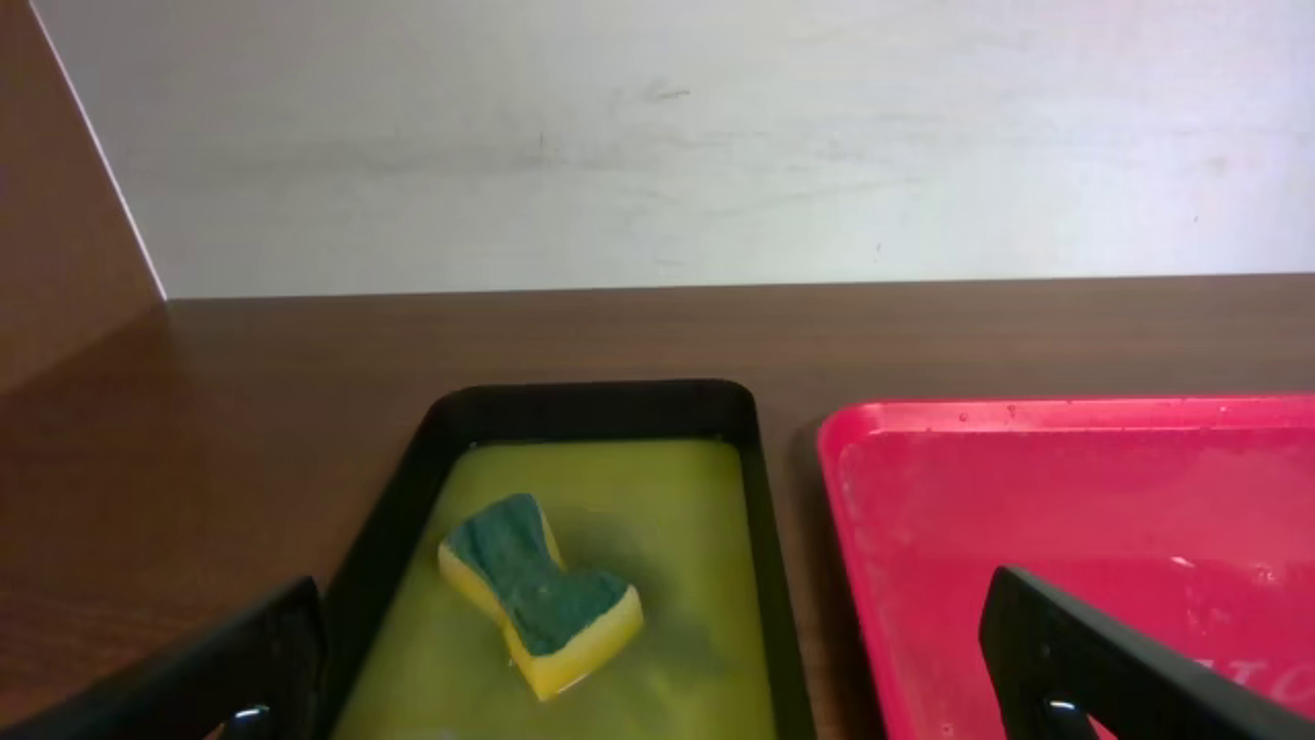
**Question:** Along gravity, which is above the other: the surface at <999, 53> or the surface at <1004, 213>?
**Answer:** The surface at <999, 53>

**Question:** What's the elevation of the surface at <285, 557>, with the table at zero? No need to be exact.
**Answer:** 0 cm

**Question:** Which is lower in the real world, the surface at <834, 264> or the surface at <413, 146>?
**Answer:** The surface at <834, 264>

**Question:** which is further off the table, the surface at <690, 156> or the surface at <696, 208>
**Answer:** The surface at <690, 156>

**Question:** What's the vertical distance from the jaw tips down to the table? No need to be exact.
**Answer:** 16 cm

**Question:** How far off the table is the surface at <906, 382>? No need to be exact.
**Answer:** 0 cm

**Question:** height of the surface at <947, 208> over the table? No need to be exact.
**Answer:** 7 cm

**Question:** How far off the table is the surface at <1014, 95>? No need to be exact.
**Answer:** 16 cm

